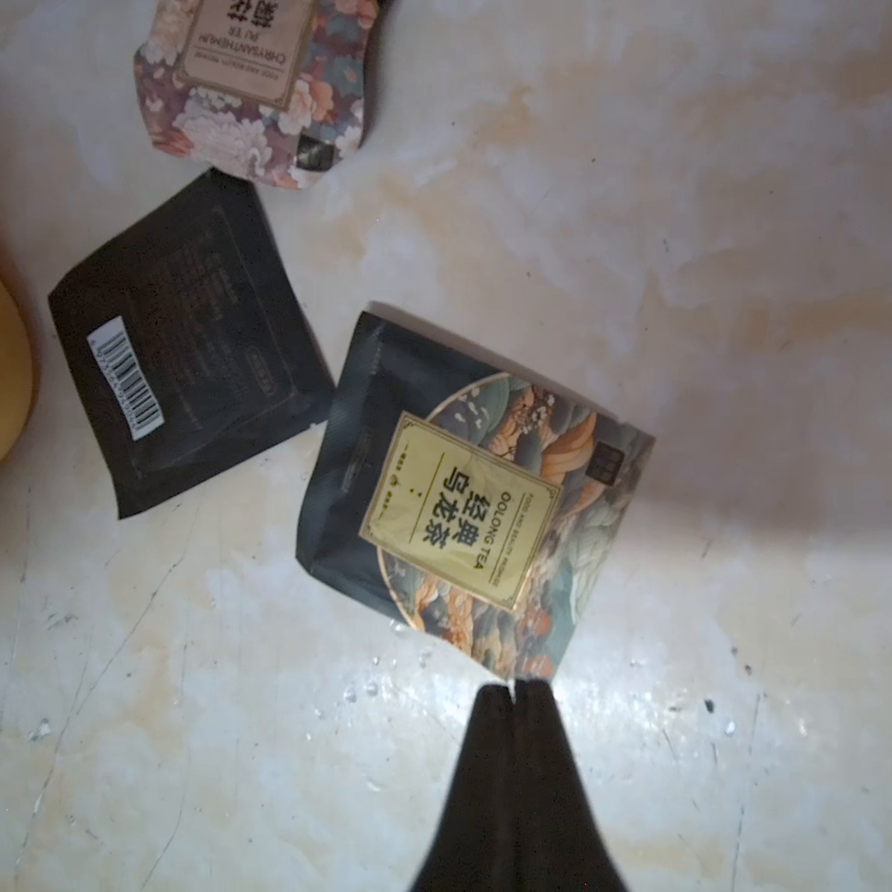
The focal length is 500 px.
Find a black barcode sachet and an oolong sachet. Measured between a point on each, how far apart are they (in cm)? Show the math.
Black barcode sachet: pixel (183, 372), depth: about 16.4 cm
Oolong sachet: pixel (469, 495), depth: about 14.6 cm
Offset in the image plane: about 10.2 cm
Depth offset = 16.4 - 14.6 = 1.8 cm
Total distance = sqrt(offset in the image plane^2 + depth offset^2) = sqrt(10.2^2 + 1.8^2) = 10.4 cm
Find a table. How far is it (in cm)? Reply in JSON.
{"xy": [873, 308], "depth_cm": 12.2}
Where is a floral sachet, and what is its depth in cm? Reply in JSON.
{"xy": [255, 85], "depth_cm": 14.2}
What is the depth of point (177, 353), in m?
0.164
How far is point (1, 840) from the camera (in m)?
0.207
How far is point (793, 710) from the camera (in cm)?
13.4
